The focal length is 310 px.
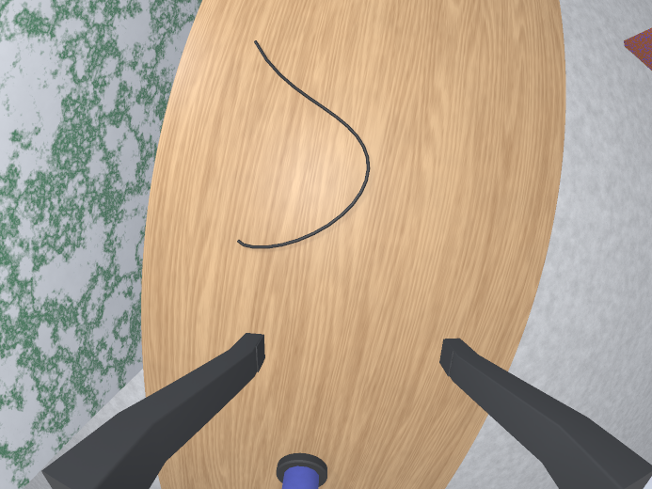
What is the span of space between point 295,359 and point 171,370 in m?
0.206

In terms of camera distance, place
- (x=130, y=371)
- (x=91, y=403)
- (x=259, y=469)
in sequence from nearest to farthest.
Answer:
(x=259, y=469)
(x=91, y=403)
(x=130, y=371)

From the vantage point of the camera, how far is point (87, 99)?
20.17 inches

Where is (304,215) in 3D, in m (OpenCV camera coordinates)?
(-0.027, -0.036, 0.387)

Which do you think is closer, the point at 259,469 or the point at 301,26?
the point at 301,26

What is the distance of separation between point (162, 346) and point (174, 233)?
0.593 ft

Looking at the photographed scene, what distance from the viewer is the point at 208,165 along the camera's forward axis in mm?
379

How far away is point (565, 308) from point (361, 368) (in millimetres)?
1337

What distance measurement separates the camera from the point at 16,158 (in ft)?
1.171

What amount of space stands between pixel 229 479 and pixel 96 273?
63.2 cm

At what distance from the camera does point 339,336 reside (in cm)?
40.8

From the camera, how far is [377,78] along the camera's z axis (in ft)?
1.184

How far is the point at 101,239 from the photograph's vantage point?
69.6 centimetres

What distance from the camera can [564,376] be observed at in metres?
1.207

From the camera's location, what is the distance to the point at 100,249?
698 millimetres

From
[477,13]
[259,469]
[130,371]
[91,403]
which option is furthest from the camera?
[130,371]

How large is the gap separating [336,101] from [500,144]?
23.4 centimetres

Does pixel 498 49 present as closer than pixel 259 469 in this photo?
Yes

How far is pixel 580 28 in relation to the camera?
3.122 feet

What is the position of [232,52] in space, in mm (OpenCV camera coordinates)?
(-129, -266, 356)

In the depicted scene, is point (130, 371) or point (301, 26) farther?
point (130, 371)

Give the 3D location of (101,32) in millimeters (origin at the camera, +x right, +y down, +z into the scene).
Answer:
(-522, -494, 461)

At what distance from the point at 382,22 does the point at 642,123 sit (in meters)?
1.910
